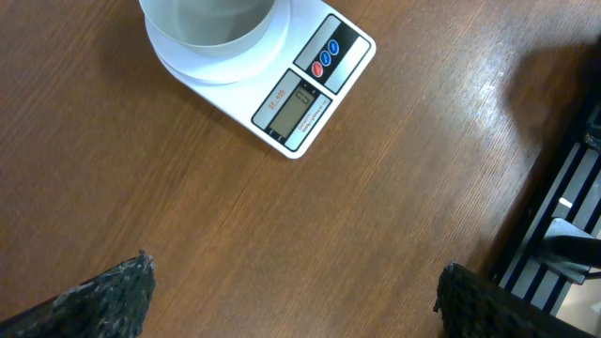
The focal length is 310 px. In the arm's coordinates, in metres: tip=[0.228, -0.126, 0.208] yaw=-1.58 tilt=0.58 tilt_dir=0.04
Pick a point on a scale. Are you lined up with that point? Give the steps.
Scale: at (278, 85)
Where the gripper would land: (305, 228)
Offset right in the picture ≈ -0.029 m
Offset up in the picture ≈ 0.142 m
Picture right, in the arm's axes = (cos(yaw), sin(yaw)) = (cos(-1.58), sin(-1.58)) = (-0.009, -1.000)
Picture up, in the arm's axes = (-sin(yaw), cos(yaw)) = (1.000, -0.009)
Move = offset right · picture right + offset up · picture up = -0.029 · (-0.009, -1.000) + 0.142 · (1.000, -0.009) = (0.142, 0.028) m
Goal = tip + move = (0.228, -0.126) + (0.142, 0.028) = (0.370, -0.098) m
Distance to move = √(0.142² + 0.028²) = 0.145 m
Lined up (within 0.02 m)? 0.145 ≥ 0.02, so no
